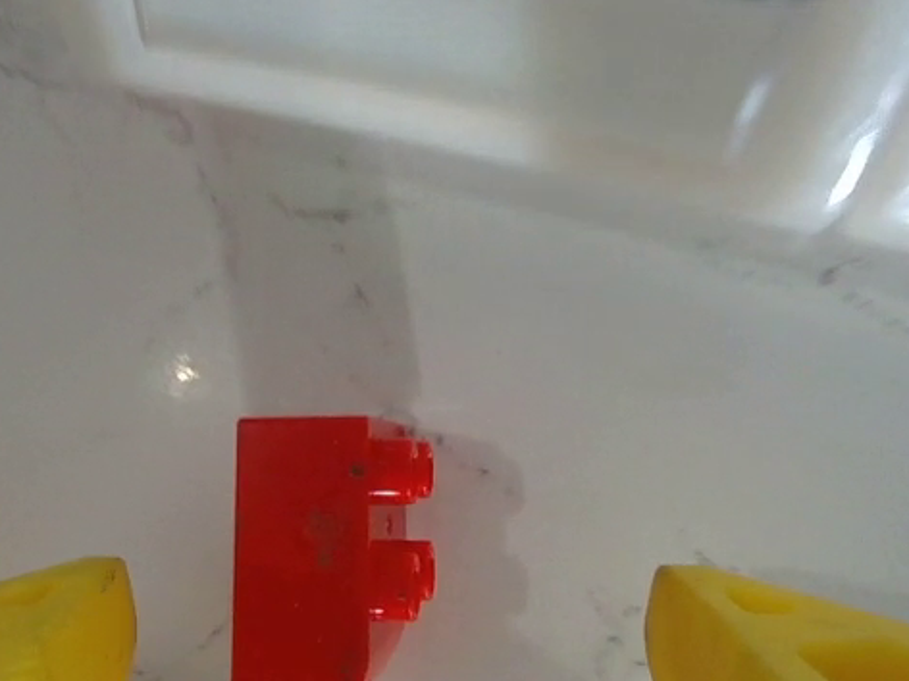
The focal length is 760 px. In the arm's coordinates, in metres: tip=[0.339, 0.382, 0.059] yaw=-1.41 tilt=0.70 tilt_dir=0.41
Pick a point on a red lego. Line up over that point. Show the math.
Red lego: at (322, 593)
Spot straight below the gripper: (405, 594)
Offset right in the image ≈ -0.010 m
Offset up in the image ≈ 0.001 m
Image right, in the arm's axes = (cos(yaw), sin(yaw)) = (cos(-1.41), sin(-1.41)) = (0.160, -0.987)
Image up, in the arm's axes = (-sin(yaw), cos(yaw)) = (0.987, 0.160)
Move = offset right × image right + offset up × image up = -0.010 × (0.160, -0.987) + 0.001 × (0.987, 0.160) = (-0.001, 0.010) m
New position = tip + move = (0.339, 0.382) + (-0.001, 0.010) = (0.338, 0.392) m
Length of the move = √((-0.001)² + 0.010²) = 0.010 m
Lined up already (within 0.02 m)? 0.010 < 0.02, so yes
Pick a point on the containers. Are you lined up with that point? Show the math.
Containers: at (445, 24)
Spot straight below the gripper: (405, 594)
Offset right in the image ≈ 0.009 m
Offset up in the image ≈ 0.075 m
Image right, in the arm's axes = (cos(yaw), sin(yaw)) = (cos(-1.41), sin(-1.41)) = (0.160, -0.987)
Image up, in the arm's axes = (-sin(yaw), cos(yaw)) = (0.987, 0.160)
Move = offset right × image right + offset up × image up = 0.009 × (0.160, -0.987) + 0.075 × (0.987, 0.160) = (0.075, 0.003) m
New position = tip + move = (0.339, 0.382) + (0.075, 0.003) = (0.414, 0.385) m
Length of the move = √(0.075² + 0.003²) = 0.075 m
Lined up (within 0.02 m)? 0.075 ≥ 0.02, so no
